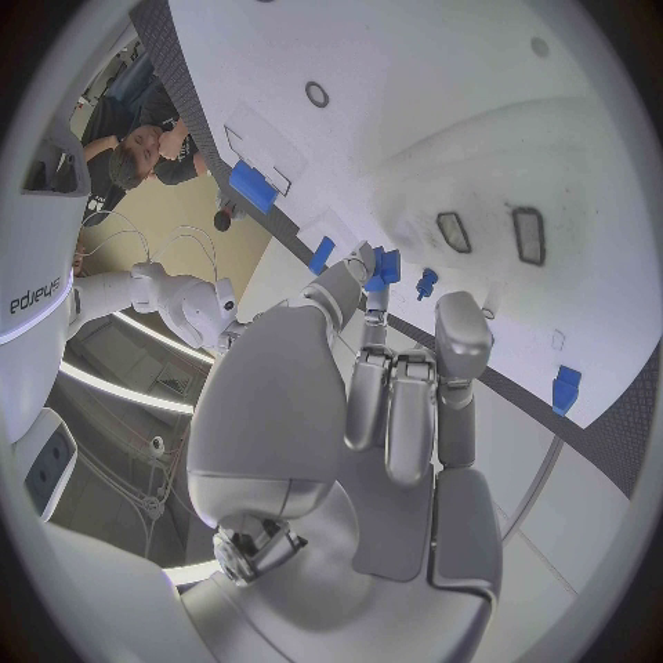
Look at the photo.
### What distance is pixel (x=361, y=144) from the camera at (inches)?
2.8 in

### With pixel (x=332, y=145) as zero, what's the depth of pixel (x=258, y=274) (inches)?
46.9 in

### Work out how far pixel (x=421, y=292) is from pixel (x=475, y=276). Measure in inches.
1.9 in

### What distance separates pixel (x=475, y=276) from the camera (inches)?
3.9 in

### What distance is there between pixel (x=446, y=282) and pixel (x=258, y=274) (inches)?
53.1 in

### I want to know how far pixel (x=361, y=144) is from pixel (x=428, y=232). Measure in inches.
2.1 in

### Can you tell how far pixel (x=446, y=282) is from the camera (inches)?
5.2 in

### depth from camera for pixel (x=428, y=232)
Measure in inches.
3.7 in

